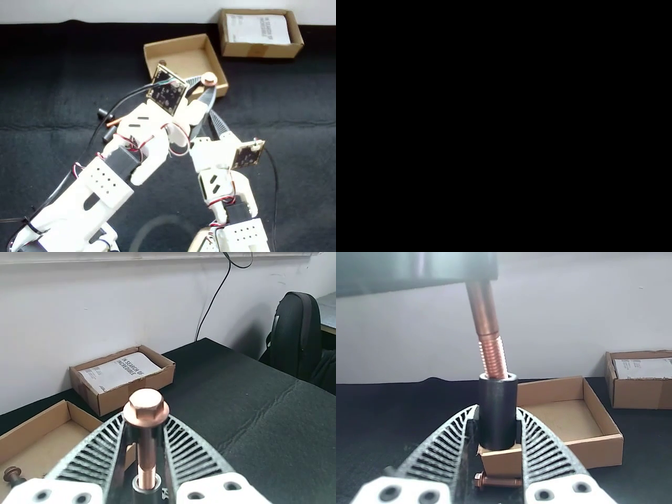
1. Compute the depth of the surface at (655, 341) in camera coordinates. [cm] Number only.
40.3
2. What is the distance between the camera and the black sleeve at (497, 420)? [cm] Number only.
11.6
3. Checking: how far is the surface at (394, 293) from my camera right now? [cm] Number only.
47.4
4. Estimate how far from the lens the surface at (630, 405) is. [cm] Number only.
34.7
